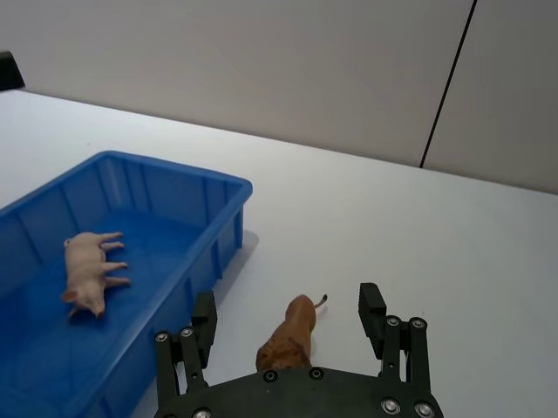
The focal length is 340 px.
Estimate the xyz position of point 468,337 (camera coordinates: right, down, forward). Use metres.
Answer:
(0.162, 0.109, 0.290)

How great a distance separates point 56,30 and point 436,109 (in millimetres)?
628

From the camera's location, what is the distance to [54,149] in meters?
0.506

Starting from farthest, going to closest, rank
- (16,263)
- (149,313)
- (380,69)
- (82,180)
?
(380,69)
(82,180)
(16,263)
(149,313)

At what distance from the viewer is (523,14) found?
1.276 ft

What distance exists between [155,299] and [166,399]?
0.347 feet

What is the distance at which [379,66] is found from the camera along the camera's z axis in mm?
469

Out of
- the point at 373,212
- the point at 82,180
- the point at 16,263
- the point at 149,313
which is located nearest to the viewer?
the point at 149,313

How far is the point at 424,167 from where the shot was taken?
52.7cm

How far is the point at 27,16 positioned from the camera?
0.580 metres

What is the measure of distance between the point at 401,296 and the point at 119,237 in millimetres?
277

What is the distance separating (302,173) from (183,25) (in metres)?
0.288

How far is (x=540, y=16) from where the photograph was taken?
385 mm

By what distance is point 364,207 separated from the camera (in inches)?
16.83

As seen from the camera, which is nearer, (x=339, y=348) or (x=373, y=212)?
(x=339, y=348)

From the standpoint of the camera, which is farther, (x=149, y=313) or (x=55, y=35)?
(x=55, y=35)

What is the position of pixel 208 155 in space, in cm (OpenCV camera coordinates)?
(-10.3, -8.1, 51.3)

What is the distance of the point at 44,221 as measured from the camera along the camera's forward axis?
1.005 ft

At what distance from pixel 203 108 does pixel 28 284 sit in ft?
1.257

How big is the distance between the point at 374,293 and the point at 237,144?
0.419 m

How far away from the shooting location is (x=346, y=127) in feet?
1.744

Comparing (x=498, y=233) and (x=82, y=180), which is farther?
(x=498, y=233)

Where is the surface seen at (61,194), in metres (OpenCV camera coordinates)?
(-0.203, -0.014, 0.319)
